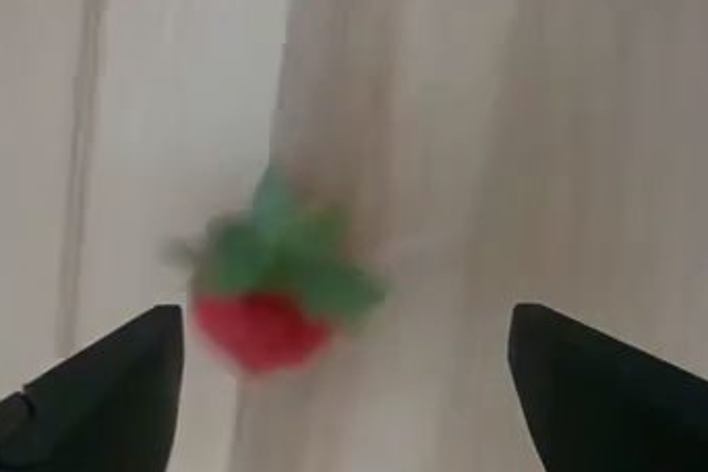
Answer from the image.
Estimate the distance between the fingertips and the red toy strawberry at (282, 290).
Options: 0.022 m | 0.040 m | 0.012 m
0.040 m
